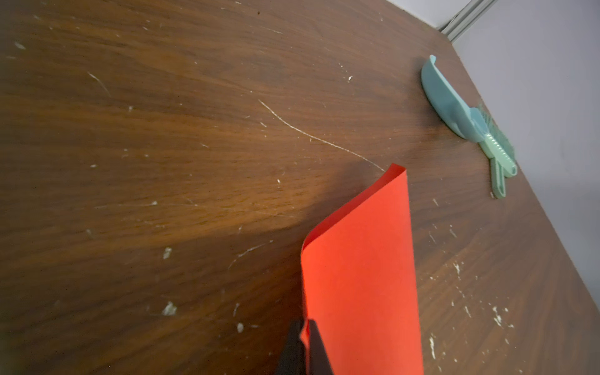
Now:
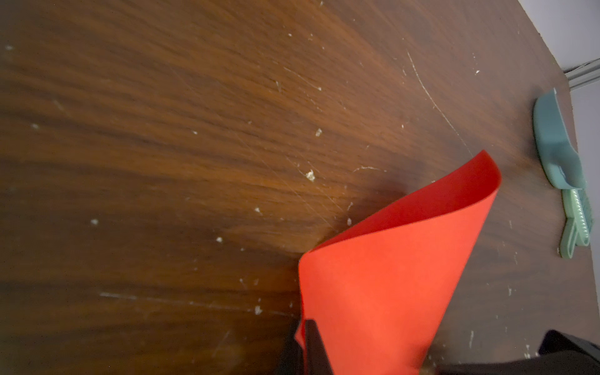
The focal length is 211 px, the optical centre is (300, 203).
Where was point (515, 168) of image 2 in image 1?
[422, 146]
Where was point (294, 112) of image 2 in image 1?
[123, 252]
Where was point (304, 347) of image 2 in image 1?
on the gripper
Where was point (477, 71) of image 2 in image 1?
[350, 78]
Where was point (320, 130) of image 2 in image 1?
[167, 251]
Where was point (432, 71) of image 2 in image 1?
[297, 104]
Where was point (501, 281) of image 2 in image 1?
[445, 264]
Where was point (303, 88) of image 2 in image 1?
[129, 216]
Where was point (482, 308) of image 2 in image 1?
[433, 307]
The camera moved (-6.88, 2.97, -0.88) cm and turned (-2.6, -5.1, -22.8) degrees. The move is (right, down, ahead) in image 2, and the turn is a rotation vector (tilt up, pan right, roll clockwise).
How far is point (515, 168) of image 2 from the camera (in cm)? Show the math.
Same point in image 1: (422, 146)
Lens distortion: small
With the camera's turn undone = (422, 146) rotated by (2.6, 5.1, 22.8) degrees = (465, 192)
Parallax in x = 465 - 515 = -50 px
Pixels from centre = 465 - 300 = 165 px
Depth = (focal length · move right - pixels from centre · move ahead) / parallax = (211 · (-6.88) - 165 · (-0.88)) / (-50) = (-1451.68 - (-145.2)) / (-50) = -1306.48 / (-50) = 26.1 cm
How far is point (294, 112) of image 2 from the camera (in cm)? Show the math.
Same point in image 1: (123, 252)
Lens distortion: small, but non-square pixels can throw off triangulation
Depth by eye ≈ 11.0 cm
